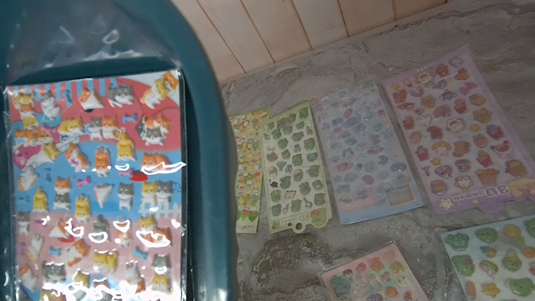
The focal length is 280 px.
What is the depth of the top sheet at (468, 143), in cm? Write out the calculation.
Actual span ≈ 19.8 cm
Endpoints: (432, 61), (498, 212)
Span in the image = √((498 - 432)² + (212 - 61)²) = 165 px
Distance = focal length × actual span / span in the image = 280 × 19.8 / 165 = 33.6 cm
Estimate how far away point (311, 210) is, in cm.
40.8
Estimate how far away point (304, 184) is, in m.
0.429
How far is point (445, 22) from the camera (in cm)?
39.2
